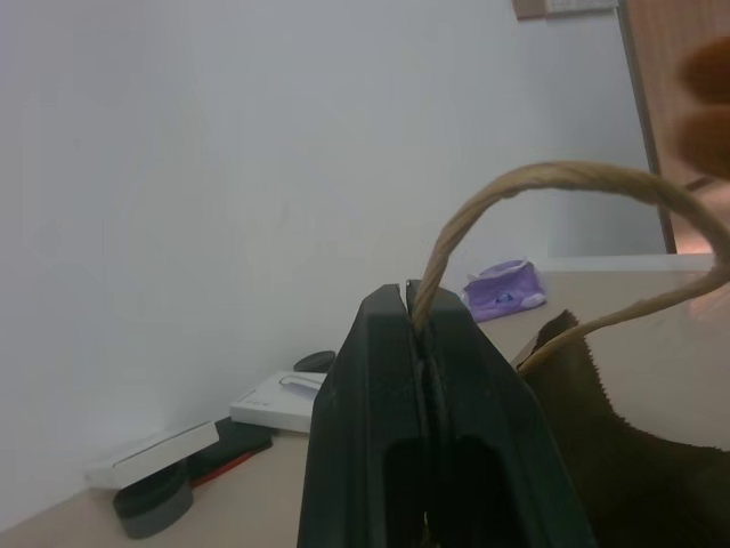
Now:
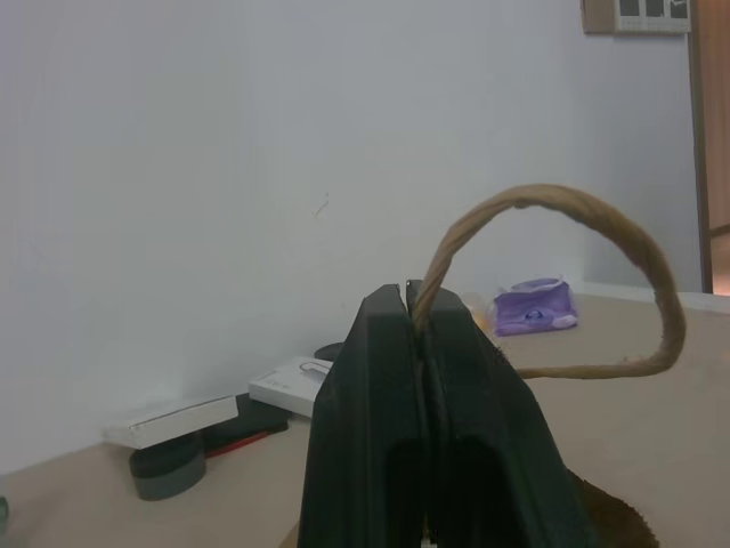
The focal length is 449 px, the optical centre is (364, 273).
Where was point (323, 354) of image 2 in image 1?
[303, 366]
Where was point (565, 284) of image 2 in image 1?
[529, 264]
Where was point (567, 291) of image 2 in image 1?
[533, 271]
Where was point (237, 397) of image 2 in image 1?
[218, 423]
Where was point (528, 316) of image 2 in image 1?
[499, 300]
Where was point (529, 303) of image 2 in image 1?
[498, 287]
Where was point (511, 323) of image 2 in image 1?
[483, 309]
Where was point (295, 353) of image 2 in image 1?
[275, 368]
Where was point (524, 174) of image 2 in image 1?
[478, 162]
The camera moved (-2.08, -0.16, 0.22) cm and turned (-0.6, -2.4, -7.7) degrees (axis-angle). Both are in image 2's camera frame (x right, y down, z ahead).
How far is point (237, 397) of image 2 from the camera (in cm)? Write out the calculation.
Match in image 1: (218, 423)
Lens distortion: small
Without the rotation = (218, 423) rotated by (0.6, 2.4, 7.7) degrees = (221, 397)
Shift in x = 221 − 237 = -16 px
Pixels from centre = 221 − 364 = -143 px
Depth = (focal length × move right − pixels from centre × move ahead) ÷ shift = (449 × (-2.08) − (-143) × 0.22) ÷ (-16) = (-933.92 − (-31.46)) ÷ (-16) = -902.46 ÷ (-16) = 56.4 cm
